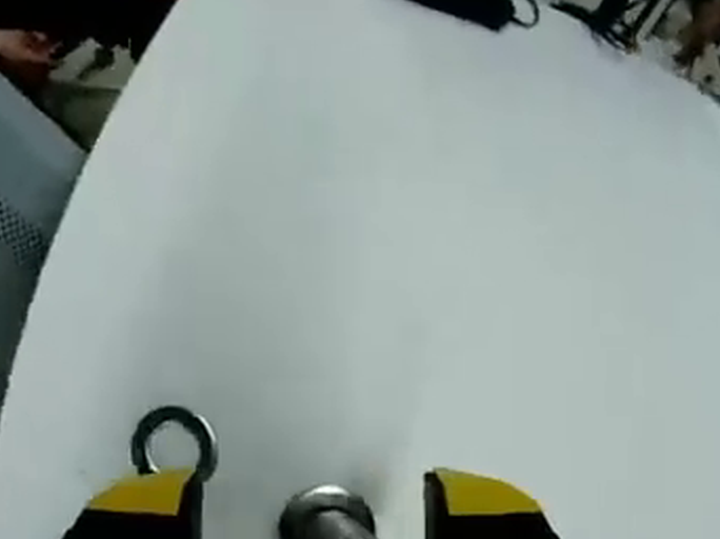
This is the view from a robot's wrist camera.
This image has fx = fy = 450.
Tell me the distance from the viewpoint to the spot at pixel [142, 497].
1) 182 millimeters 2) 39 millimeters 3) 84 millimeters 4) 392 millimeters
3
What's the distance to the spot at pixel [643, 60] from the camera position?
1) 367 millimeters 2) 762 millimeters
1
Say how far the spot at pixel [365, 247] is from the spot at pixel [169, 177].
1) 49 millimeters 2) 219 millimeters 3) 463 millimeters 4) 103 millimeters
4
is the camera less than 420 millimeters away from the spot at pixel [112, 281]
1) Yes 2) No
1
